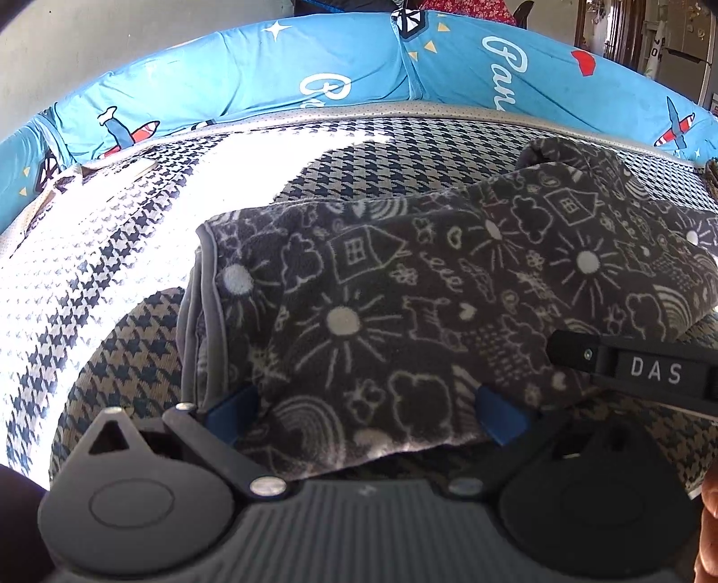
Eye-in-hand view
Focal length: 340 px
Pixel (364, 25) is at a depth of 37 centimetres.
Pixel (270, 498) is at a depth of 5 centimetres.
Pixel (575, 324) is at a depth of 18 centimetres.
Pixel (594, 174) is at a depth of 23 centimetres.
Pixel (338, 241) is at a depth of 20 centimetres.
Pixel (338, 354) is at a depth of 15 centimetres.
